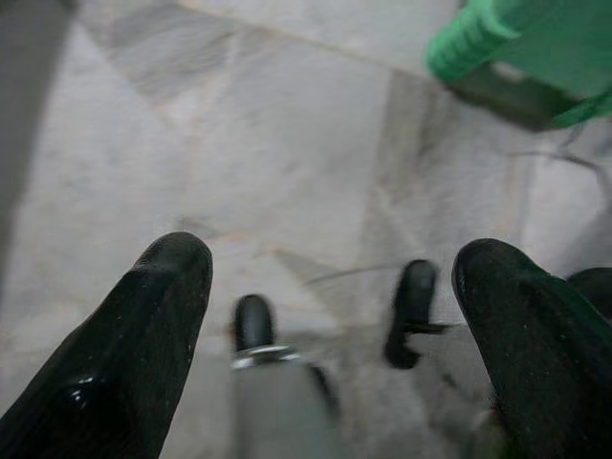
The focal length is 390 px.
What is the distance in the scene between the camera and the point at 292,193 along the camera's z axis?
0.668 m

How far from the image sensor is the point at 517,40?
0.542 m

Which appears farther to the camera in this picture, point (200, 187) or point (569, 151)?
point (569, 151)

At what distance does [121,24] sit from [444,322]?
750 millimetres

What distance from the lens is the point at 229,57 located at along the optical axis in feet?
2.109

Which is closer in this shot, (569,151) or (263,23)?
(263,23)

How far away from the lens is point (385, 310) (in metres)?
0.701

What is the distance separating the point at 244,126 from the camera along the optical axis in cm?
65.1

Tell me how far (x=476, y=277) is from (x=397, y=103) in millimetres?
656

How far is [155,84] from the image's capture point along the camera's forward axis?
0.625 metres

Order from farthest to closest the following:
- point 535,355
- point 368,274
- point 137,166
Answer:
1. point 368,274
2. point 137,166
3. point 535,355

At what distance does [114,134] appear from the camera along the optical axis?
0.618 meters

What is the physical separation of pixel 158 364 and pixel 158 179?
0.612 m

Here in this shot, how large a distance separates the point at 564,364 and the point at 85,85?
2.353ft

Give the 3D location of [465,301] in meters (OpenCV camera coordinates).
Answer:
(0.040, 0.017, 0.099)

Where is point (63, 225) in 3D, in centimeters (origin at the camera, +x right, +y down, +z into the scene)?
(-38.3, -1.3, 61.1)

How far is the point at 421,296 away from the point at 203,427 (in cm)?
43.2

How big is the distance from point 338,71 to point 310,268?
34.5cm

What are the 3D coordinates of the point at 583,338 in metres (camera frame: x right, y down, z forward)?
(0.044, 0.017, 0.062)

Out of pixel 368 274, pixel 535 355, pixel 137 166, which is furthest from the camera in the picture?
pixel 368 274

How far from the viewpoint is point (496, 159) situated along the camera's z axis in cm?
72.8

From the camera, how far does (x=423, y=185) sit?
705mm

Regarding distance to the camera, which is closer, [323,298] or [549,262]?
[323,298]
